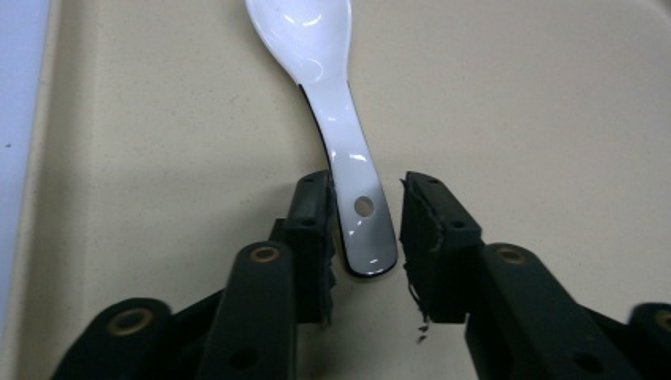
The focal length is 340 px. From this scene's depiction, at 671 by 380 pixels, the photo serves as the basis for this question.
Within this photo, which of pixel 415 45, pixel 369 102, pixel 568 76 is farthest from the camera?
pixel 568 76

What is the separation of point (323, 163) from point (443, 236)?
0.060 meters

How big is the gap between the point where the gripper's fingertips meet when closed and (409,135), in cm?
4.3

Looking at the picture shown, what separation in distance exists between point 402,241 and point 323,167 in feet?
0.132

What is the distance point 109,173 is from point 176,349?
0.068 m

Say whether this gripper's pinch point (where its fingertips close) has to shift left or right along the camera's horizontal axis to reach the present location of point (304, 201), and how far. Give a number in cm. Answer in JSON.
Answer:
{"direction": "left", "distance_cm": 1.7}

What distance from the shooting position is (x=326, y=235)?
7.9cm

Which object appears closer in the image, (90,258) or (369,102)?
(90,258)

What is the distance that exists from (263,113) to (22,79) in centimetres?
7.8

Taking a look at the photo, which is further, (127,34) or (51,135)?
(127,34)

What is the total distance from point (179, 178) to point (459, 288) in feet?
0.283

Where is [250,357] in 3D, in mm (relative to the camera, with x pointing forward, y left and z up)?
(48, 12, -23)

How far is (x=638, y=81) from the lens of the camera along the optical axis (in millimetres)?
202

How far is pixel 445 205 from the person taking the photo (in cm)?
8.1

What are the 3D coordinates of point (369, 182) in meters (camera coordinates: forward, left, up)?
(0.098, -0.010, 0.002)

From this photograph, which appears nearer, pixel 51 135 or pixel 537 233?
pixel 51 135

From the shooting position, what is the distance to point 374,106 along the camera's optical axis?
141mm

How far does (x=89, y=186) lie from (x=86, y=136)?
0.017 m

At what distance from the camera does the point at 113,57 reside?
0.121 metres

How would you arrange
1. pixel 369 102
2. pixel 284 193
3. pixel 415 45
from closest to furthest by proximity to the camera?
pixel 284 193 < pixel 369 102 < pixel 415 45

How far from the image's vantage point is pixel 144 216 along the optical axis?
99 millimetres

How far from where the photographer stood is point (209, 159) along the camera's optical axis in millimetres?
113

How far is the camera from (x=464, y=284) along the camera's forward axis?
74 mm

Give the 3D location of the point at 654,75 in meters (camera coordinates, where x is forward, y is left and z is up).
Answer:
(0.209, -0.195, 0.070)

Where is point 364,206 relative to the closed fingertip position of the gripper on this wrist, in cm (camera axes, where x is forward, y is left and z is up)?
(-1.6, 0.1, 0.3)

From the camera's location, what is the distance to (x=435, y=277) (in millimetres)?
74

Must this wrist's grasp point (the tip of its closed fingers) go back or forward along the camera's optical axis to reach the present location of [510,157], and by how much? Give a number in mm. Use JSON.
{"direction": "forward", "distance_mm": 33}
